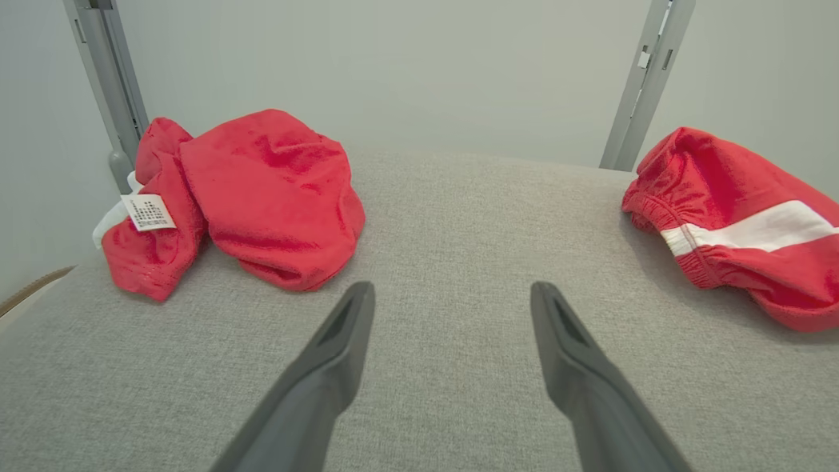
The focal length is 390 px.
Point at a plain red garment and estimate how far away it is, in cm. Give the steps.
Location: (267, 168)
Opposite edges: (208, 231), (350, 173)
Size in the image = sqrt((350 - 208)**2 + (231 - 173)**2) = 153 px
True size ~ 11.9 cm
Depth = focal length * true size / size in the image = 390 * 11.9 / 153 = 30.3 cm
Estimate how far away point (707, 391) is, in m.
0.232
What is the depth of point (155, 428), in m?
0.194
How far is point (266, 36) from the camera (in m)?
0.716
